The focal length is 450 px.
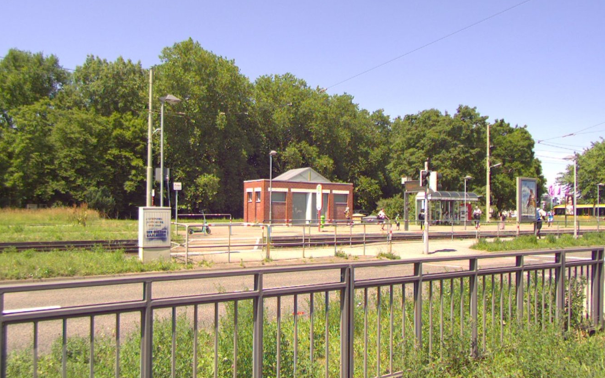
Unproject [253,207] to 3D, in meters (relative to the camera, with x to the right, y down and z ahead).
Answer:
(-3.69, 1.36, 33.41)

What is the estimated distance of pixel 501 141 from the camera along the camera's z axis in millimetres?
69098

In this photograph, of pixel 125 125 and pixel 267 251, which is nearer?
pixel 267 251

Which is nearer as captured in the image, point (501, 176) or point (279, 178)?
point (279, 178)

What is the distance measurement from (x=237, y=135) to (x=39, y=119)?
25781 mm

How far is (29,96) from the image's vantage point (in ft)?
190

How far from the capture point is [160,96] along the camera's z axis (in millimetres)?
12869

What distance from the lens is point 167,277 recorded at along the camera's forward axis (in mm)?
9896

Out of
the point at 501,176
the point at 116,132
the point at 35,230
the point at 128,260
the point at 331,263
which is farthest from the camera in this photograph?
the point at 501,176

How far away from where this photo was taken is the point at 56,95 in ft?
185

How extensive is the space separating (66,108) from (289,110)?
3151 cm

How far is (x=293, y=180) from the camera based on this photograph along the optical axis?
3412cm

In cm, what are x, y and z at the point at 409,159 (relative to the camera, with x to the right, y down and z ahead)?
(1451, -380, 6373)

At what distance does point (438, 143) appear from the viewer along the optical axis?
66234 millimetres

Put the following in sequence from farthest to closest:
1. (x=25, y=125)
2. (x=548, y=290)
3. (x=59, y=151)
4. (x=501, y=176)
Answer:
(x=501, y=176) → (x=25, y=125) → (x=59, y=151) → (x=548, y=290)

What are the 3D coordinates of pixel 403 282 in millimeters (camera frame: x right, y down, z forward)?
(2045, 1844, 9419)

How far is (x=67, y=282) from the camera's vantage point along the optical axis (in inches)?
350

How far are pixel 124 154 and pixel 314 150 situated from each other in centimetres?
3069

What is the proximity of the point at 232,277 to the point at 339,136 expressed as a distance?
66404 millimetres

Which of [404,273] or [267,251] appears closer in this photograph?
[404,273]

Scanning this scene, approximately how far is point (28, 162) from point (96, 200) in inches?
296

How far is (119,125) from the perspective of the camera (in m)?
51.1

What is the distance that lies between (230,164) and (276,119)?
43.8 ft
